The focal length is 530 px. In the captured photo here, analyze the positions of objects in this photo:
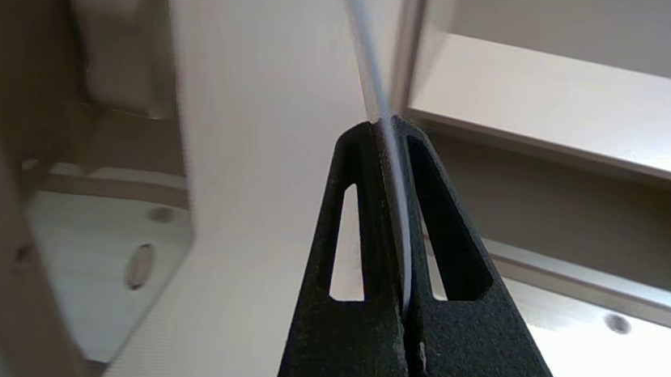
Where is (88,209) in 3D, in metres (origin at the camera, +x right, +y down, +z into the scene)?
(-0.073, 0.006, 0.157)

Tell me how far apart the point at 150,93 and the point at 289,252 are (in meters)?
0.330

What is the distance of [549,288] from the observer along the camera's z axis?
127.1 centimetres

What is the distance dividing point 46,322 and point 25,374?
0.029 metres

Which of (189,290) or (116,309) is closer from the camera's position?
(116,309)

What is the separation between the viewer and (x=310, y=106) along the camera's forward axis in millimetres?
451

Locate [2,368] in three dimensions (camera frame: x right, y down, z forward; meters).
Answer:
(-0.103, 0.056, 0.166)

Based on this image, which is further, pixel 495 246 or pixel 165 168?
pixel 495 246

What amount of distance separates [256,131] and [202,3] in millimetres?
109

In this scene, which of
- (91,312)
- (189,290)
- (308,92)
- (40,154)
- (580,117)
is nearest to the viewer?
(40,154)

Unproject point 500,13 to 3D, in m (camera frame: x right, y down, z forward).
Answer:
(0.440, -0.468, 1.387)

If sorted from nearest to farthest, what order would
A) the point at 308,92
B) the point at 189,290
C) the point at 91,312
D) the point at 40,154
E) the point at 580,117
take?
the point at 40,154
the point at 91,312
the point at 189,290
the point at 308,92
the point at 580,117

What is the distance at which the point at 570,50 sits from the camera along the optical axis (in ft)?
4.588

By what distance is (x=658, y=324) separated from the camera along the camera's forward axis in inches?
49.04

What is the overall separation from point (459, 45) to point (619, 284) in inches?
28.15

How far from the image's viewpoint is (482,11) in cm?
139.6

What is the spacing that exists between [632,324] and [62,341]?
134.7 centimetres

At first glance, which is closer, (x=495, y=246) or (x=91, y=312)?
(x=91, y=312)

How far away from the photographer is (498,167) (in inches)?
60.79

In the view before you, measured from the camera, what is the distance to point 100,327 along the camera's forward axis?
7.05 inches

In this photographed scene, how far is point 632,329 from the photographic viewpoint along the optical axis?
1.224 metres

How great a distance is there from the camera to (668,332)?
48.63 inches

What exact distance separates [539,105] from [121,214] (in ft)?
3.881
